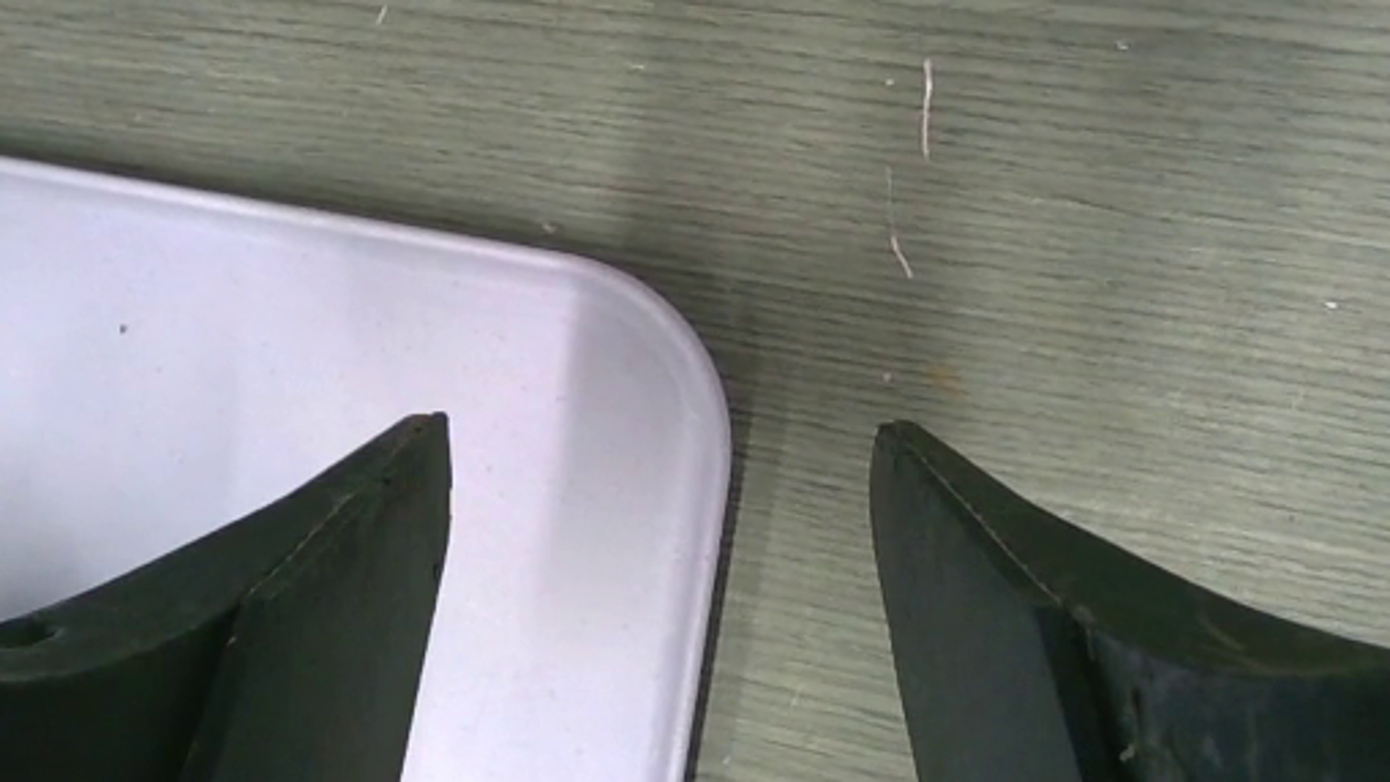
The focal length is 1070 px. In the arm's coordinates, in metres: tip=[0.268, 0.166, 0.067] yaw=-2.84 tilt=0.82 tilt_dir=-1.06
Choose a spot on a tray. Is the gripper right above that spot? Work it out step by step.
Tray: at (77, 369)
Spot straight below the gripper: (718, 391)
Error right in the image: about -0.143 m
Error up in the image: about -0.001 m
Image right, in the arm's axes = (cos(yaw), sin(yaw)) = (cos(-2.84), sin(-2.84)) = (-0.955, -0.297)
Image up, in the arm's axes = (-sin(yaw), cos(yaw)) = (0.297, -0.955)
Move = error right * image right + error up * image up = -0.143 * (-0.955, -0.297) + (-0.001) * (0.297, -0.955) = (0.136, 0.043) m
New position = tip + move = (0.268, 0.166) + (0.136, 0.043) = (0.404, 0.209) m
Length of the move = sqrt(0.136^2 + 0.043^2) = 0.143 m
Lined up (within 0.02 m)? 0.143 >= 0.02, so no
